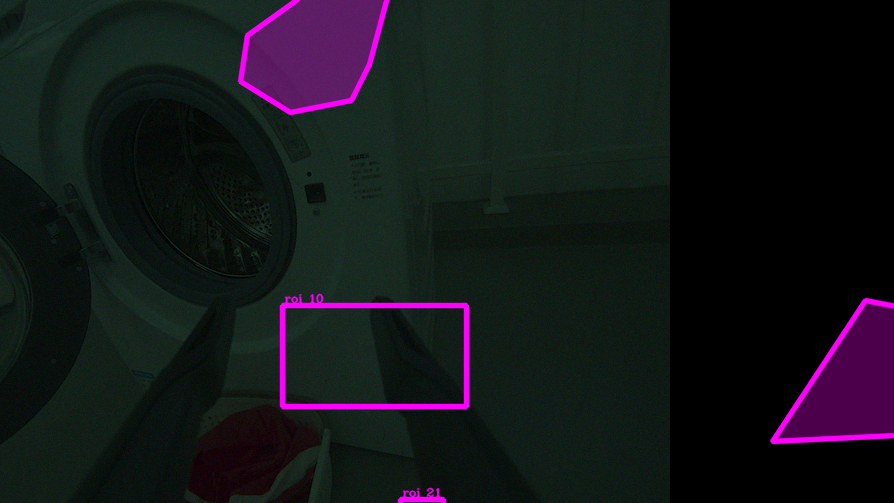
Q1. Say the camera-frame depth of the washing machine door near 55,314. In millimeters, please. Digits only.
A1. 445

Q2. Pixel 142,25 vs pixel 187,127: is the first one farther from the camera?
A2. nope

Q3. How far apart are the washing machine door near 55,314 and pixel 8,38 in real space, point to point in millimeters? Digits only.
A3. 372

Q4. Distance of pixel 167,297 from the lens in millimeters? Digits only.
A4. 525

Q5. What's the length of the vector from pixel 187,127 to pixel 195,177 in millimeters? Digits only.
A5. 113

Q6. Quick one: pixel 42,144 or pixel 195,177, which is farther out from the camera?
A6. pixel 195,177

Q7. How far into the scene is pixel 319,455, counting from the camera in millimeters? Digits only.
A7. 421

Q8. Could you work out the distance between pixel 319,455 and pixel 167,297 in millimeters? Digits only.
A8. 327

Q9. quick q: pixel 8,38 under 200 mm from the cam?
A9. nope

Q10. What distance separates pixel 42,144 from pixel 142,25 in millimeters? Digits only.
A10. 243

